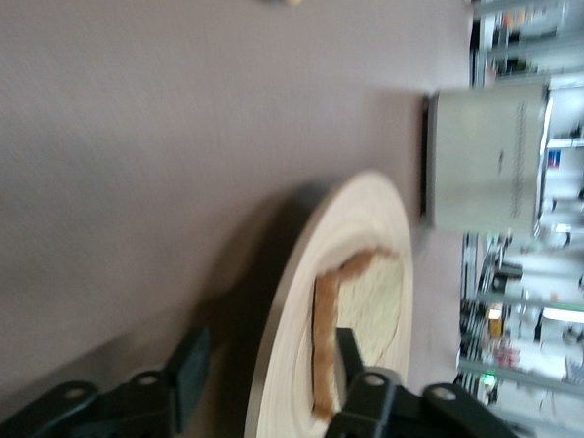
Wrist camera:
nearer to lens (pixel (292,179) / pixel (351,48)):
pixel (292,179)
pixel (370,359) depth:
13.0 in
farther of pixel (282,35) and pixel (136,35):
pixel (282,35)
distance camera to pixel (348,385):
4.8 in
pixel (257,258) observed depth:
9.2 in
